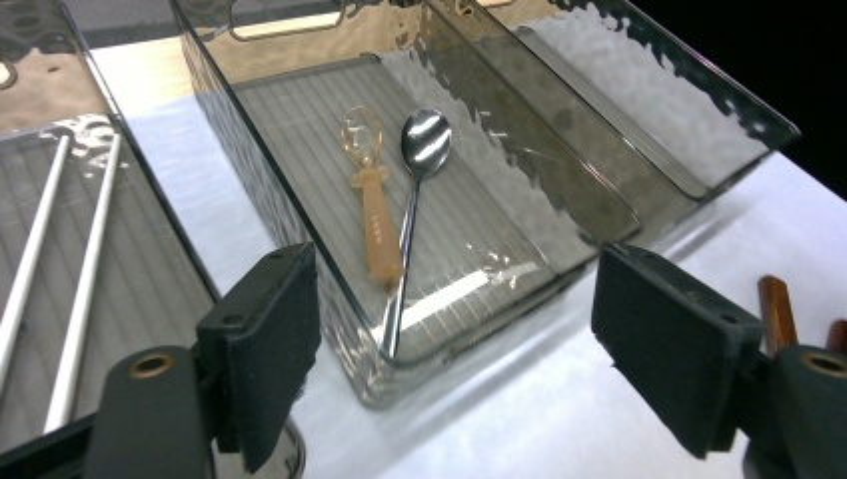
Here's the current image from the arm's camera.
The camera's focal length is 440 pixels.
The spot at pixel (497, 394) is 0.0 in above the tabletop.
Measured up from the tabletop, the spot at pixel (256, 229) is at 0.0 in.
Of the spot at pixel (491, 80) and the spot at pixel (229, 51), the spot at pixel (229, 51) is lower.
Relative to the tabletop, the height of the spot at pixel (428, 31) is 2.3 in.
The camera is 8.8 in above the tabletop.
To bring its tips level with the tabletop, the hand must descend 5.1 in.
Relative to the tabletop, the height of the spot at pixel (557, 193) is 1.9 in.
